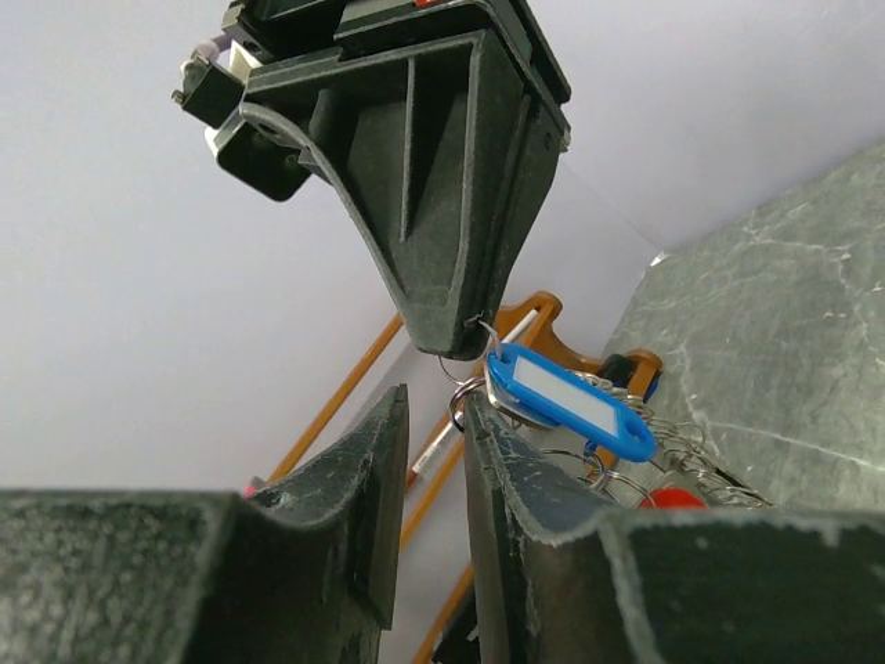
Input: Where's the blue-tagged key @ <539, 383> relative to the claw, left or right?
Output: right
